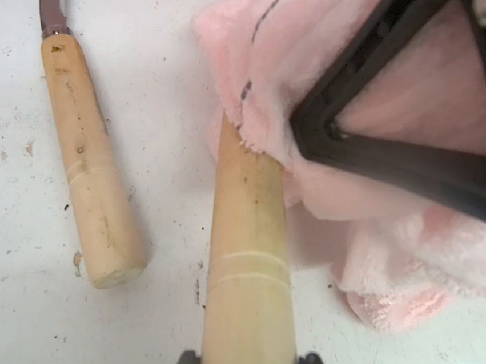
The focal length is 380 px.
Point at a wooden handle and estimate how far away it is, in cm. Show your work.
Position in the image: (112, 247)
Edge pixels: (64, 165), (112, 153)
Size in pixels = sqrt((112 - 64)^2 + (165 - 153)^2) = 49 px
Physical size ≈ 2.2 cm
Depth = focal length * physical size / size in pixels = 380 * 2.2 / 49 = 17.1 cm
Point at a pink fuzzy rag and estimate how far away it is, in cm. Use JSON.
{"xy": [424, 253], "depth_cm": 11.2}
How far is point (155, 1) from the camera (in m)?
0.246
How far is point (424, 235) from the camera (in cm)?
11.0
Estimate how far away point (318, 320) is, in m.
0.173
